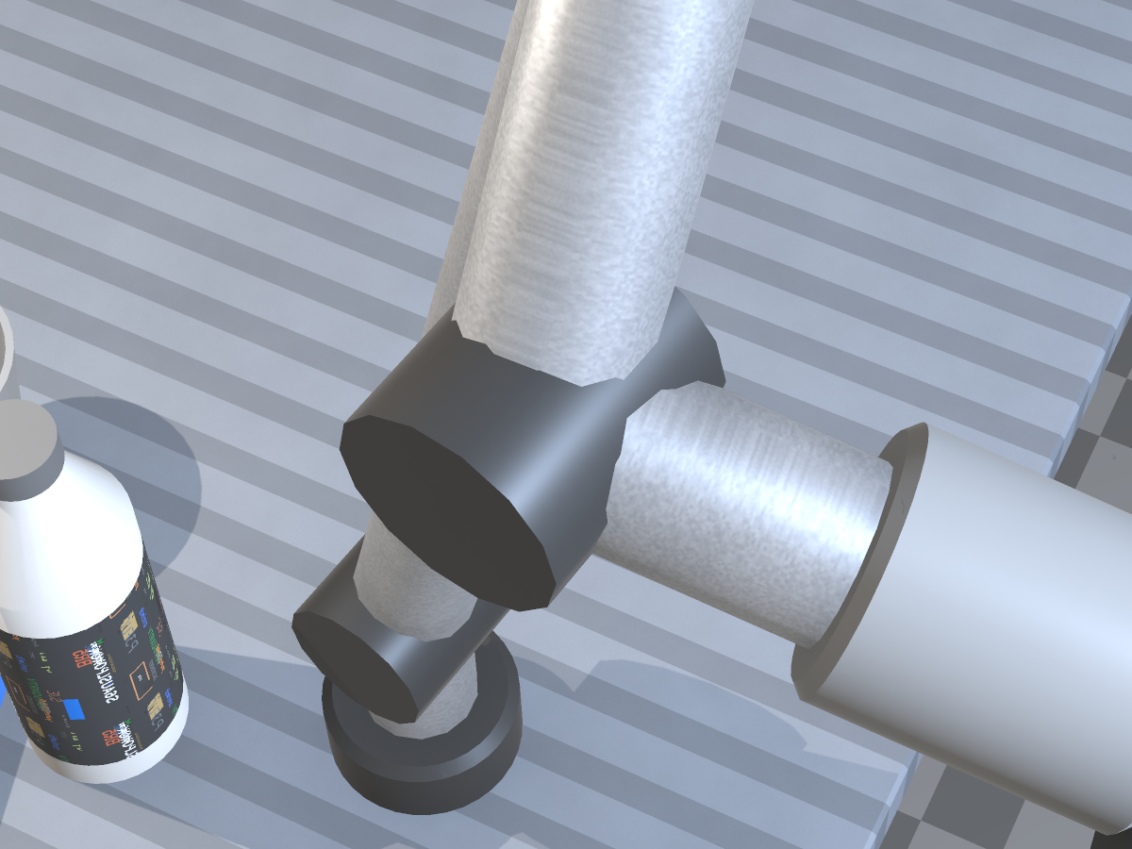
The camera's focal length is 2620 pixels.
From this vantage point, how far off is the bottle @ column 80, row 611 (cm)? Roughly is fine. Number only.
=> 85
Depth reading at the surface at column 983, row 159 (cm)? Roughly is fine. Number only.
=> 111
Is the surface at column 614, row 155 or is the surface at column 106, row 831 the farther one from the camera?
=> surface at column 106, row 831
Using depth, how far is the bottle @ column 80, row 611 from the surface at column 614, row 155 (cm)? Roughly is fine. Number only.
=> 42
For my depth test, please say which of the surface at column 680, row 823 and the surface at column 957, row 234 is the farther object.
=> surface at column 957, row 234
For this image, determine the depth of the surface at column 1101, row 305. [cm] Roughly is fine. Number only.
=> 106
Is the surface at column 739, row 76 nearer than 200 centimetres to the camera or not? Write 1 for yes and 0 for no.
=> 1
